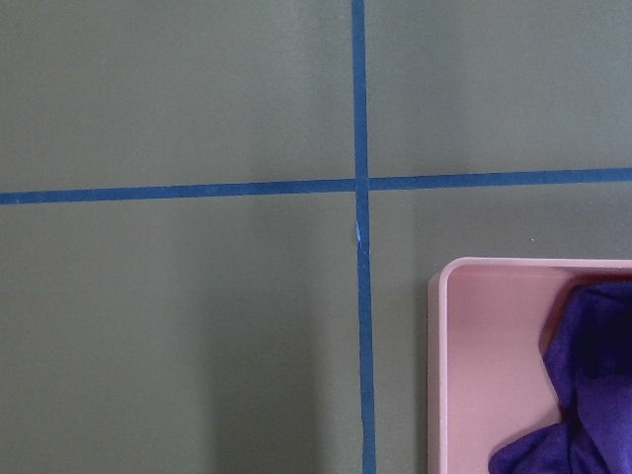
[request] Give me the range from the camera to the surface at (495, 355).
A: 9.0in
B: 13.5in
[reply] B
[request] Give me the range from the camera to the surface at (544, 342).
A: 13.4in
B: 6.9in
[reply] A
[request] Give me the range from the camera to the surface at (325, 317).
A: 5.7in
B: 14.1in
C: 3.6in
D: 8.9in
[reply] B
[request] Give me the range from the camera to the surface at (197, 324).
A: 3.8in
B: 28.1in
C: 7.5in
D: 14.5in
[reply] D
